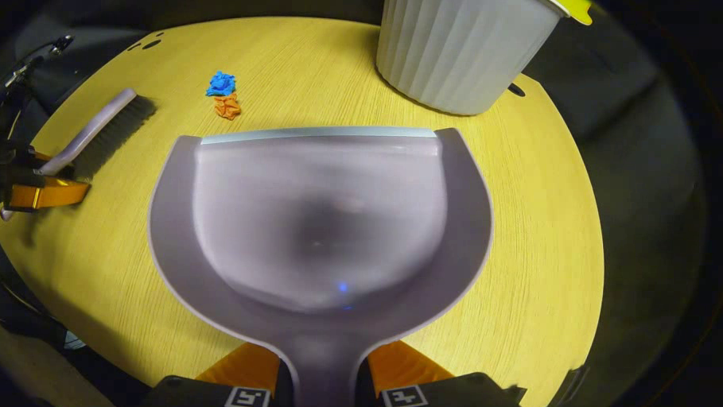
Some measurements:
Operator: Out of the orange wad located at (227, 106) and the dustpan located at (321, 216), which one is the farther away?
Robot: It would be the orange wad.
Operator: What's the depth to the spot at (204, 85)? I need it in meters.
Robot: 0.27 meters from the camera.
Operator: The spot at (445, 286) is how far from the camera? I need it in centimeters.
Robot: I'd estimate 12 centimeters.
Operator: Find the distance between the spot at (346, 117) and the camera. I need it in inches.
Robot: Around 10 inches.
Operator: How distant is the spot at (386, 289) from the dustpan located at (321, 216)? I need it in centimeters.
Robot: Somewhere around 7 centimeters.
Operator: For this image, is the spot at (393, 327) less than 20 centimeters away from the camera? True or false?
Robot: true
